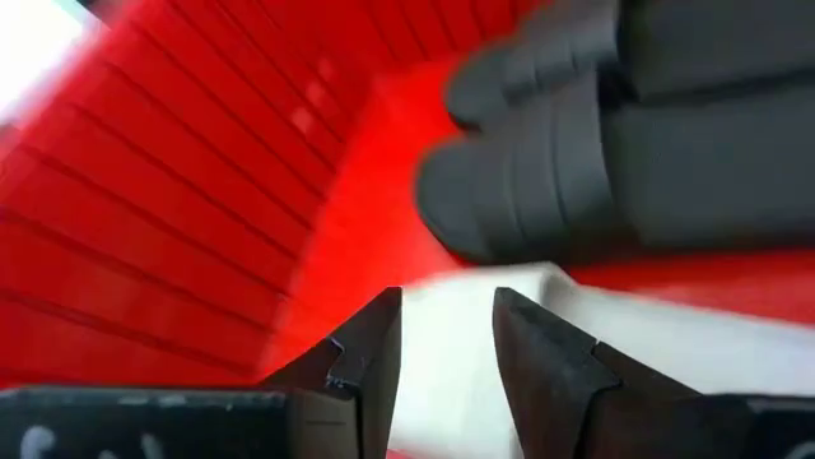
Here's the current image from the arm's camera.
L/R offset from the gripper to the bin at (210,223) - 15 cm to the left
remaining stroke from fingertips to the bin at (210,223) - 17 cm
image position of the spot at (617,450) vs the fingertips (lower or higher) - lower
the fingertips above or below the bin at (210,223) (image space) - below
